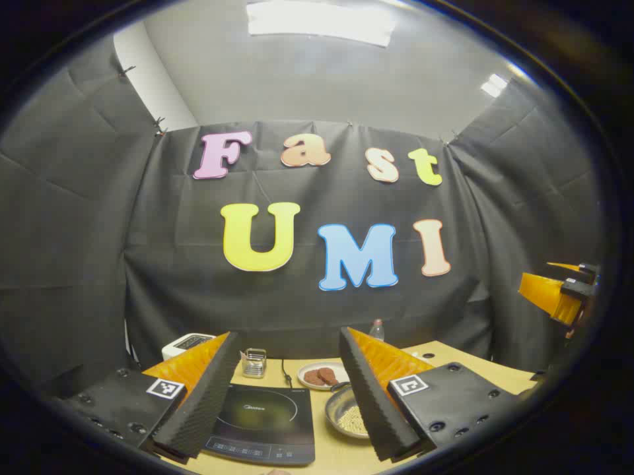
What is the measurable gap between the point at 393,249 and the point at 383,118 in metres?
2.111

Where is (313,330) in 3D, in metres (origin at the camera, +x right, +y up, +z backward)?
(-0.003, -0.466, -0.850)

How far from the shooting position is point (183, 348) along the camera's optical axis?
1.549 ft

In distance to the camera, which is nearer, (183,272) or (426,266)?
(183,272)

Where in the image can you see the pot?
[347, 414]

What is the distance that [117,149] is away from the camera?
63.4 cm

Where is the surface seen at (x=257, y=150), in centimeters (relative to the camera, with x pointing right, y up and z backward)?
(-30.9, 54.3, -103.0)

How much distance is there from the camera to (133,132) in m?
0.734

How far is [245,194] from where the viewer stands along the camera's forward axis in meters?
0.944

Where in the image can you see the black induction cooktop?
(265, 422)

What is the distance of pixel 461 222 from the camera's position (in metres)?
1.013

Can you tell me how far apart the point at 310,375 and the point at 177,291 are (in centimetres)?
70.3

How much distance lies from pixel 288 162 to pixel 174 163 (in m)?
0.662

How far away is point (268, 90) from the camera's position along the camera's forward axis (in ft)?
5.736

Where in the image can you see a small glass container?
(254, 361)

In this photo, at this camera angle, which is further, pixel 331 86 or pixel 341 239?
pixel 331 86

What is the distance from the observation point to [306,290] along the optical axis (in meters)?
0.880

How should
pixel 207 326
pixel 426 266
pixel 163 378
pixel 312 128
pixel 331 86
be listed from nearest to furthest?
pixel 163 378
pixel 207 326
pixel 426 266
pixel 312 128
pixel 331 86

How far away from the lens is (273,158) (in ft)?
3.365

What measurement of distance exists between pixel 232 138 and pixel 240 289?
95.1cm
